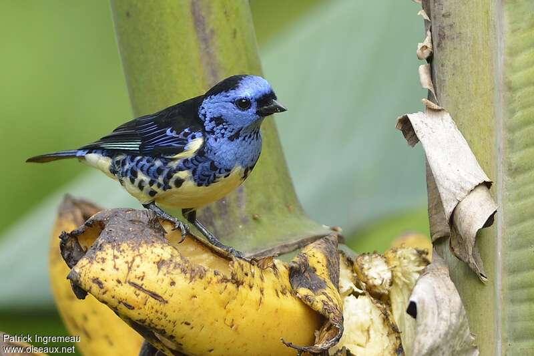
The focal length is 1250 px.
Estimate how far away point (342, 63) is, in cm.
83.0
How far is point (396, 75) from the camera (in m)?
0.81
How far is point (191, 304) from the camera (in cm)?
48.5
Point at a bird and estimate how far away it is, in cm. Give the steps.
Position in the image: (186, 150)
Edge pixels: (28, 160), (284, 110)
Size in the image = √((284 - 28)² + (160 - 110)²) = 261 px
Real size ≈ 14.4 cm
Depth = focal length × real size / size in the image = 1250 × 14.4 / 261 = 69.0 cm
